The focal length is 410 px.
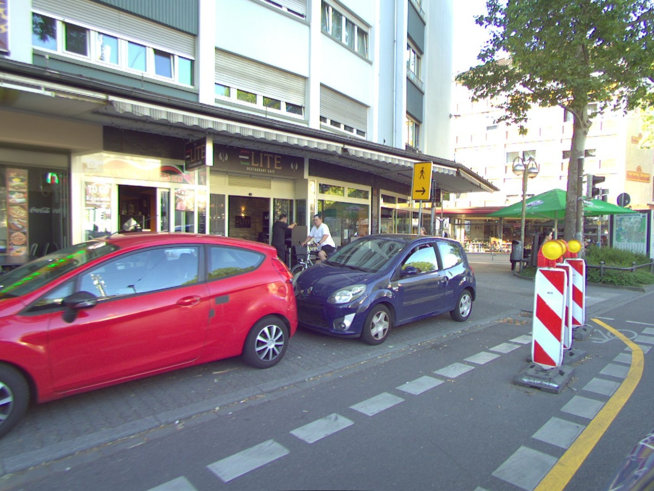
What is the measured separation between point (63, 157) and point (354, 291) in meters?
6.50

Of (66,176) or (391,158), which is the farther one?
(391,158)

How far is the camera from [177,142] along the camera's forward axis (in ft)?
31.3

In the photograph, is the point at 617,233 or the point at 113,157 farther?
the point at 617,233

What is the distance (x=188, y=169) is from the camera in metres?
9.64

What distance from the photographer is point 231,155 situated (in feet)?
34.3

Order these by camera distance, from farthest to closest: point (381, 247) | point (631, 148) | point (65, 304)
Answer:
point (631, 148), point (381, 247), point (65, 304)

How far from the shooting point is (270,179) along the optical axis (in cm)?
1207

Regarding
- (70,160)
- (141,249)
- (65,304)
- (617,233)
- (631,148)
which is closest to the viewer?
(65,304)

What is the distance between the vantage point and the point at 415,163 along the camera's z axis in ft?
33.0

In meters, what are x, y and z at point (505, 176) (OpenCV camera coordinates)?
(14.94, -5.59, 34.01)

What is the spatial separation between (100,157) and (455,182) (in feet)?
50.1

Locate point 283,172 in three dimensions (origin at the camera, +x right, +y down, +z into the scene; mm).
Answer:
(-1226, -2009, 11530)

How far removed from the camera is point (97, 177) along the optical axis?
27.8ft

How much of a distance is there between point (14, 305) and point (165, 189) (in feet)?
22.4

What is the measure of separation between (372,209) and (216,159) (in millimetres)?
6557

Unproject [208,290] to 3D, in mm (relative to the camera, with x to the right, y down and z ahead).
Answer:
(-1175, 429, 4016)

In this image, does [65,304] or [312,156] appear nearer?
[65,304]

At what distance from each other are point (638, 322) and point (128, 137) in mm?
10537

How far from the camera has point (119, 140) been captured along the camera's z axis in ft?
28.5

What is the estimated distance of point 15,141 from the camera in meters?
7.48

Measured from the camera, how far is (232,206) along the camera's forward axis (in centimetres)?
1750

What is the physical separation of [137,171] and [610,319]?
9.92 meters
